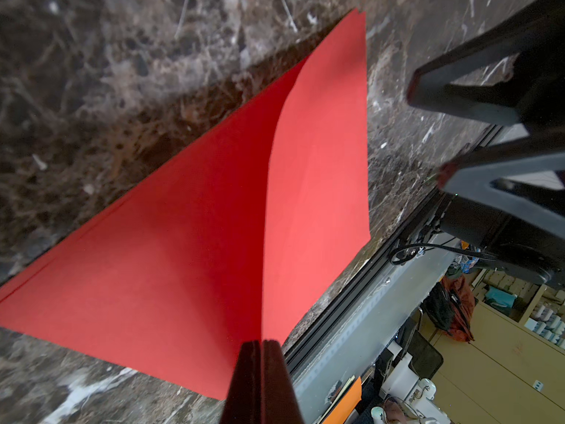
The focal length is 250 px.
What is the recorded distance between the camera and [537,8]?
10.8 centimetres

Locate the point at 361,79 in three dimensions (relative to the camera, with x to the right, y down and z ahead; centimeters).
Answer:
(4.3, -6.9, 14.1)

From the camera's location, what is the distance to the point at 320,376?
36.7 cm

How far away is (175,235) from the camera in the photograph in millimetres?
101

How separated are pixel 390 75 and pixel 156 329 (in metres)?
0.19

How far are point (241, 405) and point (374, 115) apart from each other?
6.62 inches

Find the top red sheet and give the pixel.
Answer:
(195, 240)

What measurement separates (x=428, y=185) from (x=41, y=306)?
36.7 centimetres

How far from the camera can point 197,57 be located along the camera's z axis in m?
0.08

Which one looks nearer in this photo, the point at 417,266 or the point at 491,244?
the point at 491,244

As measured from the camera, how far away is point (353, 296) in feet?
1.03

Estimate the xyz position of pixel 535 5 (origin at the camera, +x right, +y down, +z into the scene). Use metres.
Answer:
(0.100, -0.077, 0.109)

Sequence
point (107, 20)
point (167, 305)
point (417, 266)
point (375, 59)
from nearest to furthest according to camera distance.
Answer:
point (107, 20) → point (167, 305) → point (375, 59) → point (417, 266)

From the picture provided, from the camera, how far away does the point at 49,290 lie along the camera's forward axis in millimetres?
77

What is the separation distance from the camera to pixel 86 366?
0.329 ft

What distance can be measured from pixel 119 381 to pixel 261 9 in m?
0.17

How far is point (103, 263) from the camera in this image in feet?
0.28

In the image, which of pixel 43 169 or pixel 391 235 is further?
pixel 391 235
